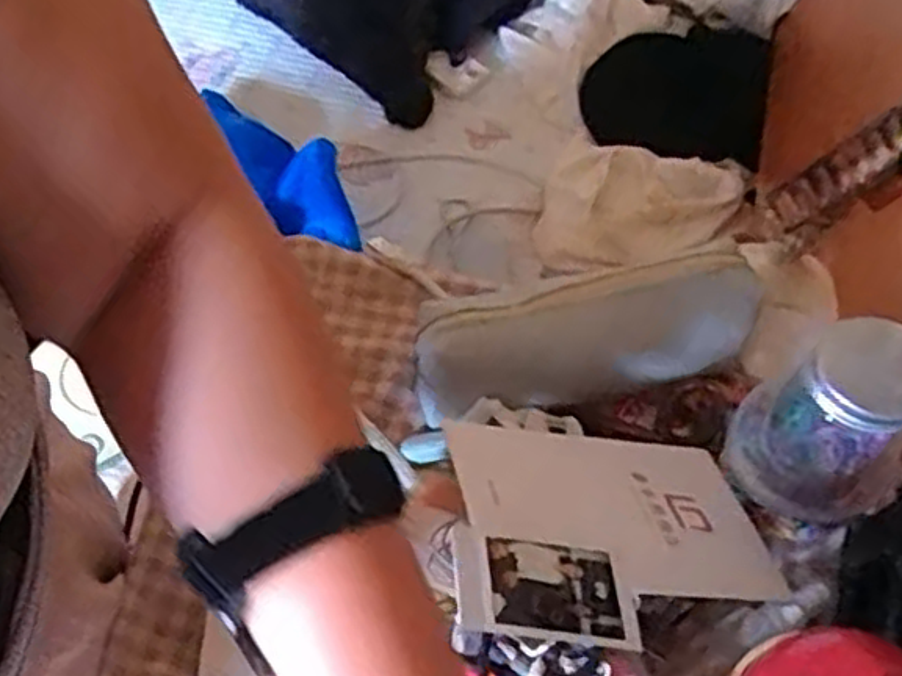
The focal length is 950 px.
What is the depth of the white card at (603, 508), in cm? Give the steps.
Edges: (444, 425), (789, 594)
Physical span ≈ 19.4 cm
Apparent span = √((789 − 444)² + (594 − 425)²) = 384 px
Distance = focal length × physical span ÷ apparent span = 950 × 19.4 ÷ 384 = 48.0 cm
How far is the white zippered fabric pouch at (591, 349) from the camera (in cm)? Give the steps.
Edges: (416, 370), (759, 306)
Physical span ≈ 20.3 cm
Apparent span = √((759 − 416)² + (370 − 306)²) = 349 px
Distance = focal length × physical span ÷ apparent span = 950 × 20.3 ÷ 349 = 55.3 cm
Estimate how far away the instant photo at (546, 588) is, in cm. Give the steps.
Edges: (455, 578), (634, 601)
Physical span ≈ 8.2 cm
Apparent span = √((634 − 455)² + (601 − 578)²) = 180 px
Distance = focal length × physical span ÷ apparent span = 950 × 8.2 ÷ 180 = 43.3 cm
